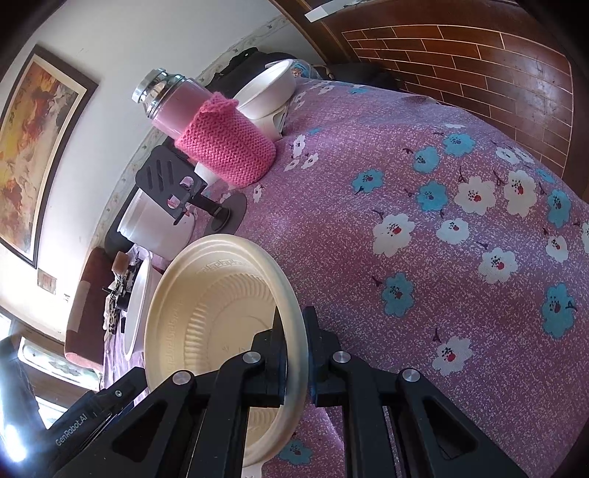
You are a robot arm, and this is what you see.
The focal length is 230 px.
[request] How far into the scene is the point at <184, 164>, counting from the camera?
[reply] 22 centimeters
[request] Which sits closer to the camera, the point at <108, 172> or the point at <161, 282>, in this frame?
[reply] the point at <161, 282>
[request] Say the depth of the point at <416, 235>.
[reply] 11 centimeters
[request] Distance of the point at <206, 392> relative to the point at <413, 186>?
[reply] 15 centimeters
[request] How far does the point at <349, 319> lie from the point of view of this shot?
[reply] 12 centimeters
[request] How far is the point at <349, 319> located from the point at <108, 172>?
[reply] 184 centimeters
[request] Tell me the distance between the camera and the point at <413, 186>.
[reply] 12 centimeters
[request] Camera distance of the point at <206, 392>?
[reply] 6 centimeters
